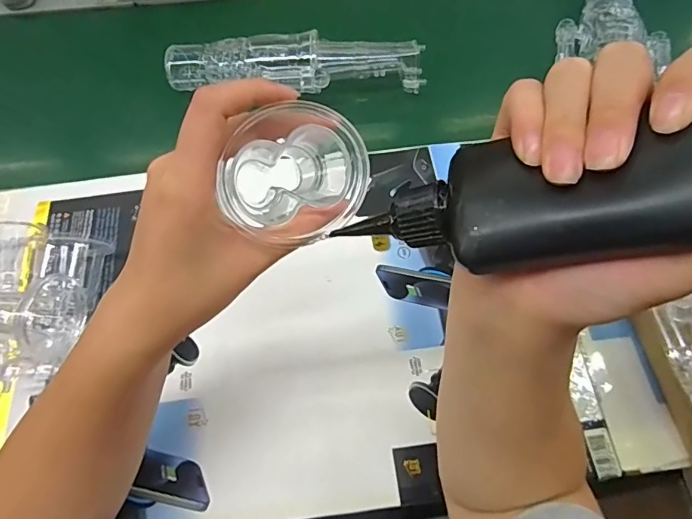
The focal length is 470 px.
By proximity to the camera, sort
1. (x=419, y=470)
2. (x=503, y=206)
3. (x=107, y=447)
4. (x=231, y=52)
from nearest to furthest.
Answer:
(x=503, y=206), (x=107, y=447), (x=419, y=470), (x=231, y=52)

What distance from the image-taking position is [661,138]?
0.505 feet

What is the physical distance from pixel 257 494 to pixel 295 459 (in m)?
0.04

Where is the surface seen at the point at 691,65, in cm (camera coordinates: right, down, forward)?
(11.4, -6.5, 15.1)

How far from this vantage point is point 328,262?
47.0 centimetres

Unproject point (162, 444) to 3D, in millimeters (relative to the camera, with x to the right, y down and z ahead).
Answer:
(-152, 150, 408)

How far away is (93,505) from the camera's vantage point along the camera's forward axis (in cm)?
31.4

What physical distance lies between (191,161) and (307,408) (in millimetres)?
281

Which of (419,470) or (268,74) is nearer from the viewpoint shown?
(419,470)

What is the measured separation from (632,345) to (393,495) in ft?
0.82

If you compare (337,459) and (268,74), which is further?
(268,74)

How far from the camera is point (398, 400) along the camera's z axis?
426 mm

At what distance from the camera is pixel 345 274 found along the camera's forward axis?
0.47 metres

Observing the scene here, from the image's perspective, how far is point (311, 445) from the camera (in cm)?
41.1

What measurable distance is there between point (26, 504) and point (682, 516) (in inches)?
22.32

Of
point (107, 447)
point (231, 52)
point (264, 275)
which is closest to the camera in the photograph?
point (107, 447)

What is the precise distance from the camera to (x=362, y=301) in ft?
1.50

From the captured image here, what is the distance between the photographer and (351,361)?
43.9 cm

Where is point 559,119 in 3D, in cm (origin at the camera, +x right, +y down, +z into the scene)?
(7.6, -5.1, 16.5)

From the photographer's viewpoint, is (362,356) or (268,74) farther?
(268,74)

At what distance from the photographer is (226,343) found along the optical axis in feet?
1.44

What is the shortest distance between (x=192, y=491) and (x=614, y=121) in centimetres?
39.5

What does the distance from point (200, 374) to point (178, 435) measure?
50 millimetres
